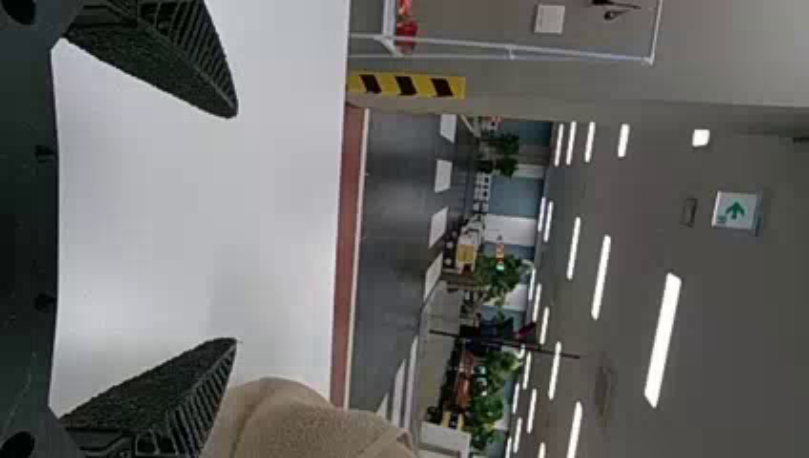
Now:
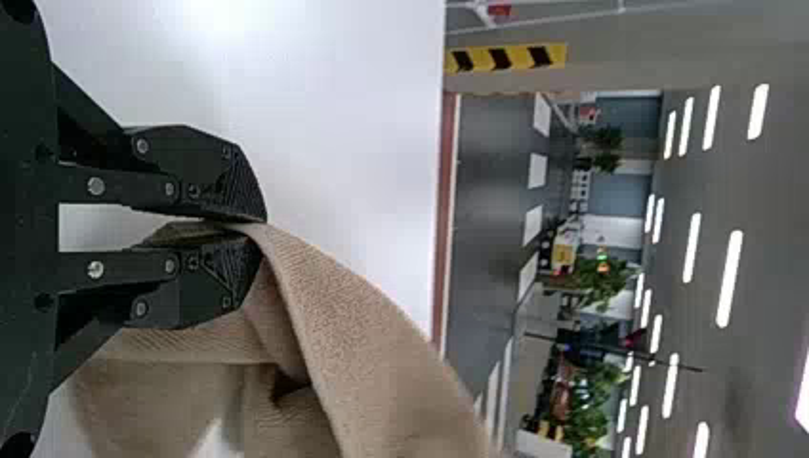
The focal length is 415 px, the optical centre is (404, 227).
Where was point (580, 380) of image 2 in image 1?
[480, 369]
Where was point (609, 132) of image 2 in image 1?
[509, 138]
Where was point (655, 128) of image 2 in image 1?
[547, 137]
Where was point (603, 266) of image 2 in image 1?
[501, 264]
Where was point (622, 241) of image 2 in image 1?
[518, 239]
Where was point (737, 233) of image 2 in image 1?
[607, 238]
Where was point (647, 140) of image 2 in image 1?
[541, 147]
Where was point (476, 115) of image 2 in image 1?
[385, 122]
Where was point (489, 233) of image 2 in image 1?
[396, 239]
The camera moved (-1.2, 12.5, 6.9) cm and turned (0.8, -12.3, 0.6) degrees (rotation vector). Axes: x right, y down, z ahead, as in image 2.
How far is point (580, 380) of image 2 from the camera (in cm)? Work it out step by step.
In image 1: (480, 369)
Lens distortion: small
With the camera's turn undone = (480, 369) rotated by (-0.8, 12.3, -0.6) degrees = (580, 384)
Parallax in y = 384 - 380 = 4 px, too small to triangulate
Depth by eye ≈ 1084.4 cm
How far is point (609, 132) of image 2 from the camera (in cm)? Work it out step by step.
In image 1: (509, 138)
Lens distortion: small
With the camera's turn undone = (509, 138) rotated by (-0.8, 12.3, -0.6) degrees = (609, 135)
Parallax in y = 135 - 132 = 3 px, too small to triangulate
Depth by eye ≈ 1254.7 cm
